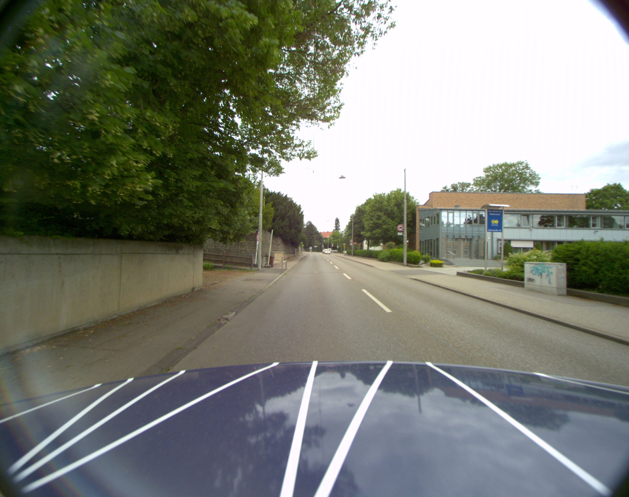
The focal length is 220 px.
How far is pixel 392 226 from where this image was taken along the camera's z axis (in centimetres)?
3303

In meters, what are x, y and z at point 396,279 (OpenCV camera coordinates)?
(4.44, 1.54, 12.07)

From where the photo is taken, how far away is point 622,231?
2475cm

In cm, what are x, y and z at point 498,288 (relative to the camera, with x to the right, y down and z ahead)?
(734, 151, 889)

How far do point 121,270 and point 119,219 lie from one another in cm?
177

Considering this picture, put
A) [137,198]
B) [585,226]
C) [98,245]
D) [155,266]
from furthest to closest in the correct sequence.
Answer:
[585,226] → [155,266] → [98,245] → [137,198]

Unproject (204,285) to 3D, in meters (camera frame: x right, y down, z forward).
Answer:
(-4.73, 1.47, 9.38)

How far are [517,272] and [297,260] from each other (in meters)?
22.4

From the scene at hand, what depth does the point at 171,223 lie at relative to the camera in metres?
3.70

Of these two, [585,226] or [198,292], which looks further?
[585,226]

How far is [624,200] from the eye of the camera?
1527 inches

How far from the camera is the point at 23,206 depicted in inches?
109

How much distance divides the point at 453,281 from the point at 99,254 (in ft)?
42.2

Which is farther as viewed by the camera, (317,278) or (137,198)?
(317,278)

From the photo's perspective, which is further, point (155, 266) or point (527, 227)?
point (527, 227)

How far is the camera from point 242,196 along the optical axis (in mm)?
5574

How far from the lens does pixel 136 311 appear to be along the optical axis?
4.87 m

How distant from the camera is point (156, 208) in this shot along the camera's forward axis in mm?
3664

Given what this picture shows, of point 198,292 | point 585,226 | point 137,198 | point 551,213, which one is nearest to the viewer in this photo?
point 137,198

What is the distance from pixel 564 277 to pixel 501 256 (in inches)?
774

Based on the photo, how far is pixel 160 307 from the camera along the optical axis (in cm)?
564

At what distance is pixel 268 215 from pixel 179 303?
40.9ft

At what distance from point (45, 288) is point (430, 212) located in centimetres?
3043
